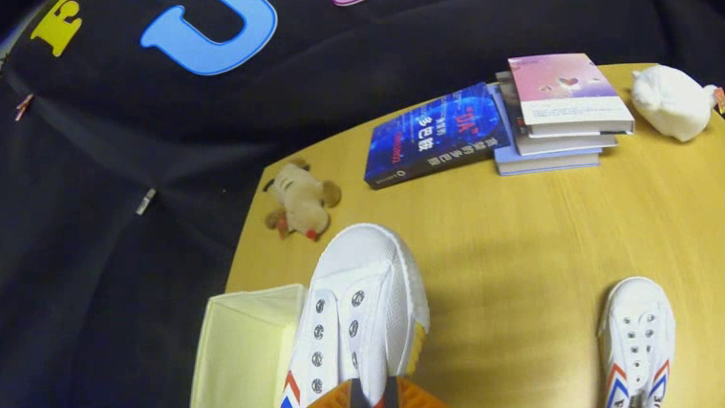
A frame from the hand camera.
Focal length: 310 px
Operator: I need to know: is the table near (522, 236) nearer the camera than the white shoe near (355, 312) is?
Robot: no
Operator: is point (198, 169) closer than 200 cm to the camera
Robot: yes
Operator: depth check: point (377, 93) vs the open storage box near (241, 370), which is farther
Tell me briefly.
Robot: My answer is point (377, 93).
Operator: Find the distance between point (199, 197) and the camera. Tell me briefly.
Robot: Point (199, 197) sits about 106.6 cm away.
Operator: Based on this photo, what's the distance between the white shoe near (355, 312) and point (571, 255)? Tell me briefly.
Robot: Just about 31.7 cm.
